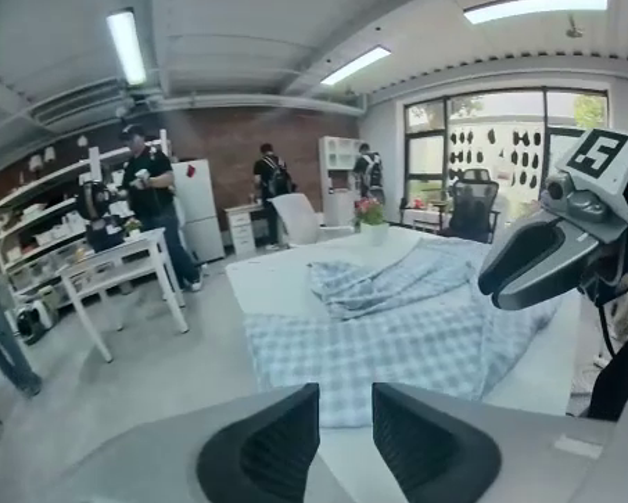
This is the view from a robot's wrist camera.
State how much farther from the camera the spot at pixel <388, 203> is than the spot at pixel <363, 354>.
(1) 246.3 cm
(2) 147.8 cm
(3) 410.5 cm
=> 3
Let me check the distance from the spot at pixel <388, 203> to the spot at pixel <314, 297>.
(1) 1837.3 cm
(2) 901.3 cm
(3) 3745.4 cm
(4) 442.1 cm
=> 4
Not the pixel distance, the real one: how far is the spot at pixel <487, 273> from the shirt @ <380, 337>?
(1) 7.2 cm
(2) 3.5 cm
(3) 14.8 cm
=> 3
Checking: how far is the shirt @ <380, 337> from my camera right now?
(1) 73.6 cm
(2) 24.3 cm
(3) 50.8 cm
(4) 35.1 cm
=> 2
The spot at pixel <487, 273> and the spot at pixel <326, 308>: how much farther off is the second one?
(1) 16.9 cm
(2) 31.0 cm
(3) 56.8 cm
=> 1
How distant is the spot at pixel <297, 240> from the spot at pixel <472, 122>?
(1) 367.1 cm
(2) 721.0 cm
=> 1
